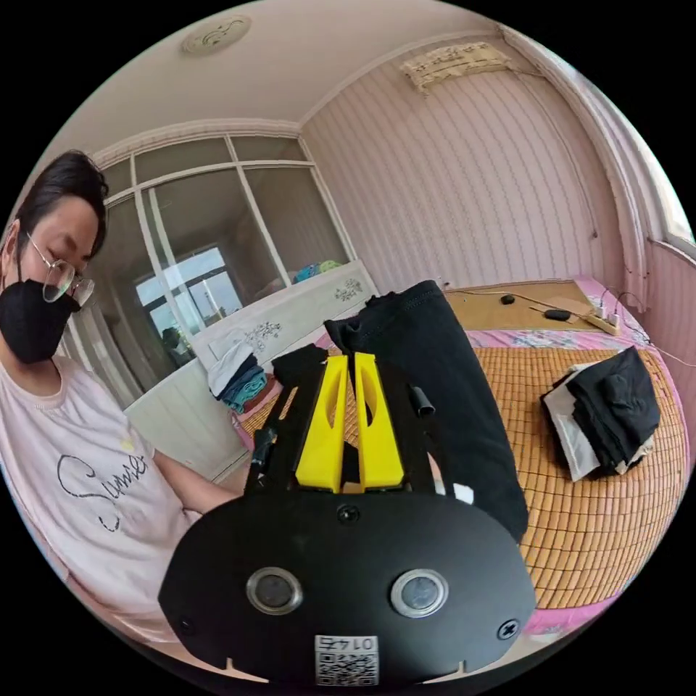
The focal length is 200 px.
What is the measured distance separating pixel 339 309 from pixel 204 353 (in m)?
1.239

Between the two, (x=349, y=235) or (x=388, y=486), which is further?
(x=349, y=235)

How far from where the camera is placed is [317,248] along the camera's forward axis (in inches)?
83.55

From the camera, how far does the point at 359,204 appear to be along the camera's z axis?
5.861 feet

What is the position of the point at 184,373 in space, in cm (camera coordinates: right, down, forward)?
(-122.1, 13.2, 121.1)

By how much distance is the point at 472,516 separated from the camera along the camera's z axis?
1.58 inches

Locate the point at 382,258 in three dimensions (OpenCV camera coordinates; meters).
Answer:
(0.352, -1.041, 2.018)

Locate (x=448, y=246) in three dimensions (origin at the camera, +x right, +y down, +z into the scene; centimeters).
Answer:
(88.1, -97.5, 153.4)

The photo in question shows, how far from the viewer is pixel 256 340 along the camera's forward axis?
1.443 m

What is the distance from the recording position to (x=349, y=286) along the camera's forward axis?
2.022 metres

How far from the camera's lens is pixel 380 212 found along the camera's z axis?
1718 mm

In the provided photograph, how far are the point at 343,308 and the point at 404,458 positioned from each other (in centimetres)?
195.8

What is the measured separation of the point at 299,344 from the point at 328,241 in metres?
1.305

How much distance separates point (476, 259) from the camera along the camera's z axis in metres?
1.439

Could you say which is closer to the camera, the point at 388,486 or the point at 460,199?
the point at 388,486

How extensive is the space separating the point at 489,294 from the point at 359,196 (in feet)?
5.205

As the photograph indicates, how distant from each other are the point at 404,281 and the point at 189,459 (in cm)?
258.3

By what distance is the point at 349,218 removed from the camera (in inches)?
76.78

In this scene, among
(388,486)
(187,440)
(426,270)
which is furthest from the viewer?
(426,270)

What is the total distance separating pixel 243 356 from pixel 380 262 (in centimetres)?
171.8

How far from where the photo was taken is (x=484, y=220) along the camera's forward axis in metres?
1.211

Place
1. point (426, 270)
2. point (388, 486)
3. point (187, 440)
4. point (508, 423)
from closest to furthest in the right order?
point (388, 486) < point (508, 423) < point (187, 440) < point (426, 270)

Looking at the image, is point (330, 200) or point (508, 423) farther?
point (330, 200)
